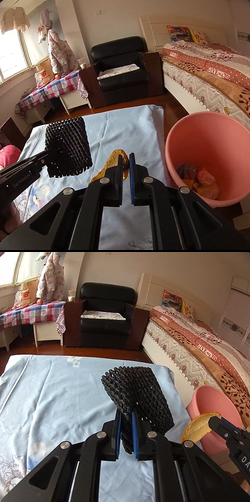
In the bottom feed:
In the real scene, the pink bin @ <221, 404> and the table @ <50, 396> are separated by 520 mm, point to point.
The peel @ <198, 427> and the black armchair @ <106, 317> sit about 1289 mm from each other.
As far as I can tell, the surface at <133, 432> is 89 mm from the camera.
In this photo, of the table @ <50, 396> and the peel @ <198, 427>, the more distant one is the table.
From the lens, the black armchair @ <106, 317> is about 1163 mm away.
